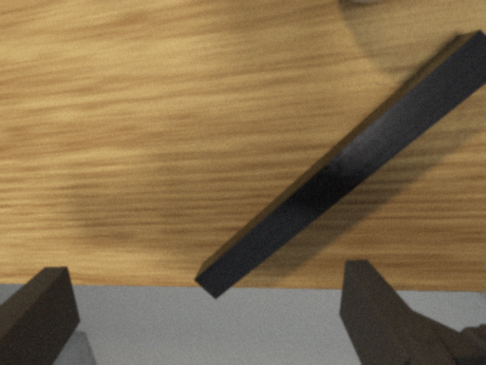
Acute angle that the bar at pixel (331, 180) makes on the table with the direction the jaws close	46 deg
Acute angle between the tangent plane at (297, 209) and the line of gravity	90 deg
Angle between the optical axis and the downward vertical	22 deg
